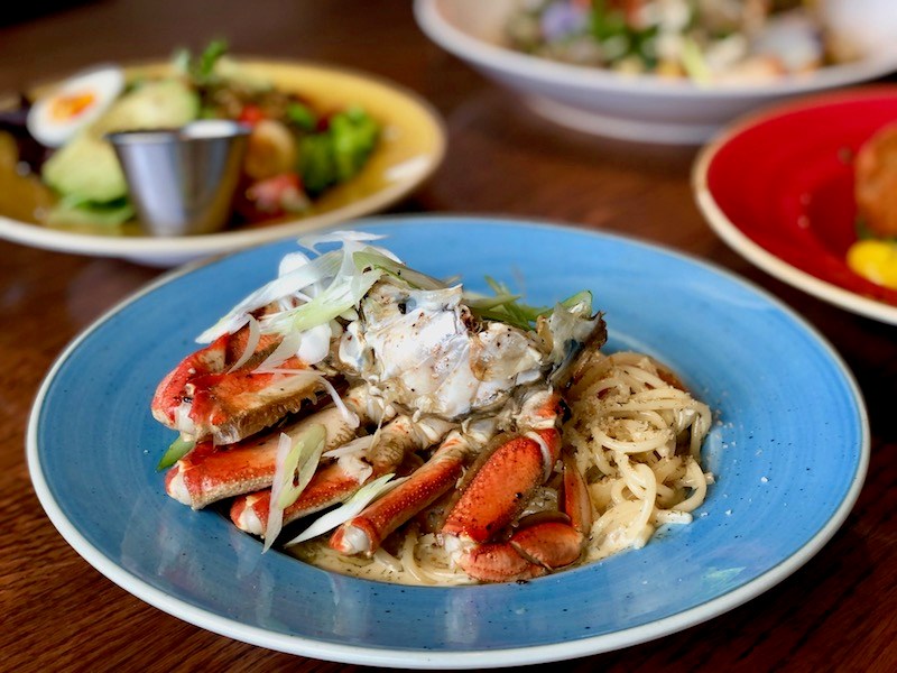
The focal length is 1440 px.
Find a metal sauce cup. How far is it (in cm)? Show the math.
Pixel: (183, 174)
Edge pixels: (128, 190), (243, 156)
Size in pixels = sqrt((243 - 128)**2 + (190 - 156)**2) = 120 px
True size ~ 5.5 cm
Distance from the camera = focal length * true size / size in pixels = 1440 * 5.5 / 120 = 66.0 cm
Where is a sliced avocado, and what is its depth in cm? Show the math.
Pixel: (96, 153)
Edge pixels: (57, 190), (185, 84)
Size in pixels = sqrt((185 - 57)**2 + (190 - 84)**2) = 166 px
True size ~ 8.3 cm
Distance from the camera = focal length * true size / size in pixels = 1440 * 8.3 / 166 = 72.0 cm
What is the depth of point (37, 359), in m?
0.577
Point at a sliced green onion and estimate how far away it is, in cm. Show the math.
Pixel: (287, 471)
Edge pixels: (261, 550), (315, 423)
Size in pixels = sqrt((315 - 261)**2 + (550 - 423)**2) = 138 px
True size ~ 4.3 cm
Distance from the camera = focal length * true size / size in pixels = 1440 * 4.3 / 138 = 44.9 cm
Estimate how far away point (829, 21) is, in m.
0.935
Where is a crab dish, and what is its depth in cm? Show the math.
Pixel: (403, 421)
Edge pixels: (156, 389), (708, 479)
Size in pixels = sqrt((708 - 156)**2 + (479 - 389)**2) = 559 px
True size ~ 18.0 cm
Distance from the camera = focal length * true size / size in pixels = 1440 * 18.0 / 559 = 46.4 cm
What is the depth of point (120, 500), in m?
0.439
